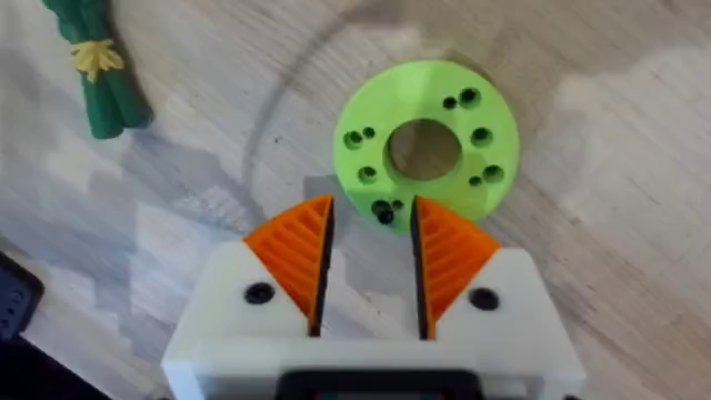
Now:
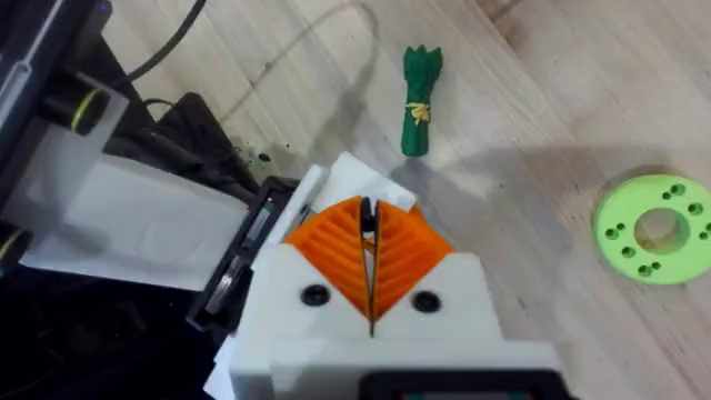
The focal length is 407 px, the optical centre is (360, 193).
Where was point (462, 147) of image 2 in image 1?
[197, 93]
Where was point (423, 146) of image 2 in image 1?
[133, 111]
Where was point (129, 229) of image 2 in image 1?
out of view
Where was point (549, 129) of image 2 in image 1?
[309, 24]
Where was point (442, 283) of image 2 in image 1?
on the gripper
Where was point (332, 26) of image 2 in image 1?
out of view
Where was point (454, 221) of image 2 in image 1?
[235, 210]
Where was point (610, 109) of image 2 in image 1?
out of view
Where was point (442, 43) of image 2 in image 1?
out of view
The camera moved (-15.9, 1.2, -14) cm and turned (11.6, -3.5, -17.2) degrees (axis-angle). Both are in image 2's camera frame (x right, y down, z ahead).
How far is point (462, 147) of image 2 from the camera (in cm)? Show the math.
Same point in image 1: (197, 93)
Lens distortion: small
With the camera's turn undone = (197, 93) rotated by (-11.6, 3.5, 17.2) degrees = (253, 140)
Disparity in x = 253 - 462 = -209 px
Pixels from centre = 253 - 360 = -107 px
Depth = (focal length * move right - pixels from centre * move ahead) / disparity = (407 * (-15.9) - (-107) * (-14)) / (-209) = (-6471.3 - 1498) / (-209) = -7969.3 / (-209) = 38.1 cm
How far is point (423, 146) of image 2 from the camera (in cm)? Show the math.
Same point in image 1: (133, 111)
Lens distortion: small
With the camera's turn undone = (133, 111) rotated by (-11.6, 3.5, 17.2) degrees = (191, 139)
Disparity in x = 191 - 423 = -232 px
Pixels from centre = 191 - 360 = -169 px
Depth = (focal length * move right - pixels from centre * move ahead) / disparity = (407 * (-15.9) - (-169) * (-14)) / (-232) = (-6471.3 - 2366) / (-232) = -8837.3 / (-232) = 38.1 cm
